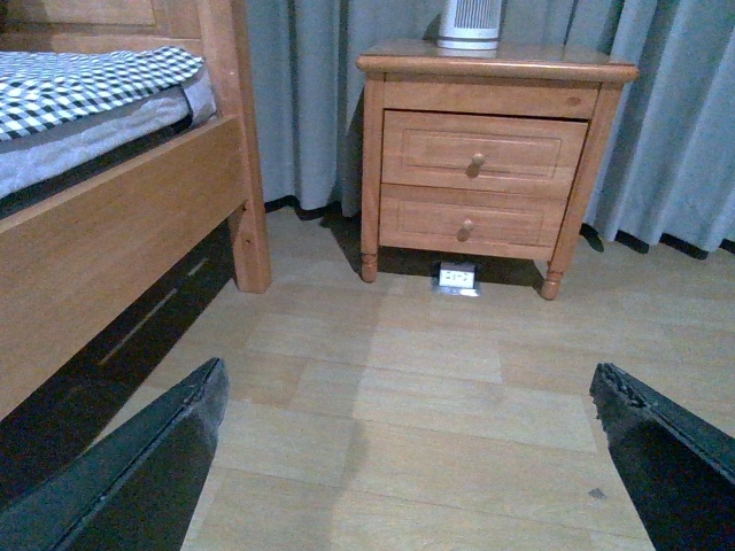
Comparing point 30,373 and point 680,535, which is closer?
point 680,535

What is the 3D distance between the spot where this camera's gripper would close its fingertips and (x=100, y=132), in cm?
55.4

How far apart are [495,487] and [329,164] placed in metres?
0.895

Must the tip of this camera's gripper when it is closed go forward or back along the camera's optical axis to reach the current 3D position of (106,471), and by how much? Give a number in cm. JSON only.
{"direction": "back", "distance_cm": 3.5}

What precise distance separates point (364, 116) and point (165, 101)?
37.4cm

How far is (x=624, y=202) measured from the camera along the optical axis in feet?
3.745

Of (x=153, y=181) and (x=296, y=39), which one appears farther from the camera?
(x=296, y=39)

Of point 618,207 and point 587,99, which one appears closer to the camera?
point 587,99

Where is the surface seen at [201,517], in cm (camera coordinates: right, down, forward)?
(-21.9, 31.1, 60.1)

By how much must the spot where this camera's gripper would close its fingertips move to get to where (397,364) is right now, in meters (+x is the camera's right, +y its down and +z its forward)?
(0.049, 0.132, 0.756)

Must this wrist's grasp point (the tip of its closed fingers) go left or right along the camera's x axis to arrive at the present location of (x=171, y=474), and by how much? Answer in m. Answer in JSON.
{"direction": "left", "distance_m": 0.043}

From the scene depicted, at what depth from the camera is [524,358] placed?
875mm

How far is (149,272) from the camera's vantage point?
588 millimetres

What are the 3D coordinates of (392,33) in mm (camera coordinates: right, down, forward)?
(56, -559, 1026)

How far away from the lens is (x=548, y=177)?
34.80 inches

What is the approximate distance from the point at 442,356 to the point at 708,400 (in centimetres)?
46.0

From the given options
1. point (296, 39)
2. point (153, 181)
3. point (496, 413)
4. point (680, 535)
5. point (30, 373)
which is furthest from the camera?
point (296, 39)

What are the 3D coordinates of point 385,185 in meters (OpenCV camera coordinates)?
(0.038, -0.201, 0.955)

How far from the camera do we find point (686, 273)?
1.148m

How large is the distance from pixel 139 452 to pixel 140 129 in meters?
0.620

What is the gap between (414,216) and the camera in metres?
0.981

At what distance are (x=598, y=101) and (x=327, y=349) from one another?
667mm

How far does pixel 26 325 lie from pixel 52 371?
0.062 metres

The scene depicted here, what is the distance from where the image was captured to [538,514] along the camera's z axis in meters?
0.606

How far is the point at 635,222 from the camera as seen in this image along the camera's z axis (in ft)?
3.923

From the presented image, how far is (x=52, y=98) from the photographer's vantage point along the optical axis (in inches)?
18.49

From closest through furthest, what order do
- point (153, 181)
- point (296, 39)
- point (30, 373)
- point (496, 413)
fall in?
point (30, 373), point (153, 181), point (496, 413), point (296, 39)
